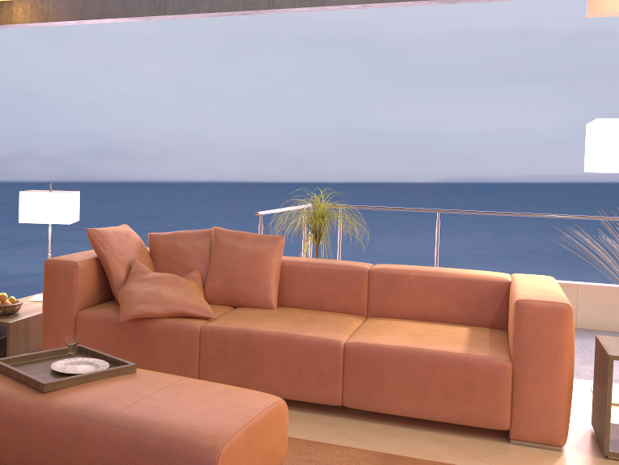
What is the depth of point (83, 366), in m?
2.963
